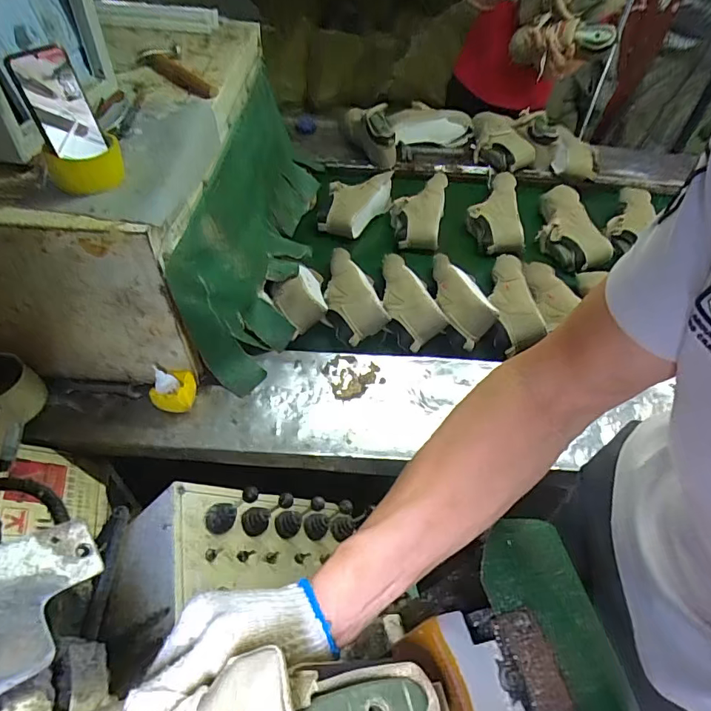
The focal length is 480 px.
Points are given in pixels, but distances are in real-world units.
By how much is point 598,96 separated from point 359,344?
74.93 inches

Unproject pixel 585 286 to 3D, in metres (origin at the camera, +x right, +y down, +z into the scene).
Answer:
(0.553, -0.167, 1.146)

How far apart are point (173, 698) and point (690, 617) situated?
420 mm

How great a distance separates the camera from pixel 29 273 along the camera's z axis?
68.8 centimetres

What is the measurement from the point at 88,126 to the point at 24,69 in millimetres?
92

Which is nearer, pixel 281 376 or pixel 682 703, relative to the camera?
pixel 682 703

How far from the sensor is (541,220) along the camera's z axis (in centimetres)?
126.3

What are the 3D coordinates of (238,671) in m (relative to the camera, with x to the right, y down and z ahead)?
(-0.063, 0.171, 0.257)

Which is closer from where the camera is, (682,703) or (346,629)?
(346,629)

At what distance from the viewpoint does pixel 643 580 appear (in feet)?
1.553

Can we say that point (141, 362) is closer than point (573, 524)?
No

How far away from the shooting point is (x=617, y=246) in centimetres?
123.3

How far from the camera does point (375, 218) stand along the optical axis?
4.352 ft

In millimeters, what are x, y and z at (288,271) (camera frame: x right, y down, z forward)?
(-146, -183, 1036)

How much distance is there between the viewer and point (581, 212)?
4.146 feet

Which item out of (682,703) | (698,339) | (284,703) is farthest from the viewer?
(682,703)

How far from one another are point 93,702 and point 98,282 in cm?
54.8

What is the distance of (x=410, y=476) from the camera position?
1.239ft

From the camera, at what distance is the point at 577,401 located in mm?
363

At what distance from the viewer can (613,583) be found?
556 mm

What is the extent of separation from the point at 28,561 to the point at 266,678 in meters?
0.193

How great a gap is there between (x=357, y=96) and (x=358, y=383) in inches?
79.55

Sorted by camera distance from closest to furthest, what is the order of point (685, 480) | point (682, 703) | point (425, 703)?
point (425, 703) < point (685, 480) < point (682, 703)
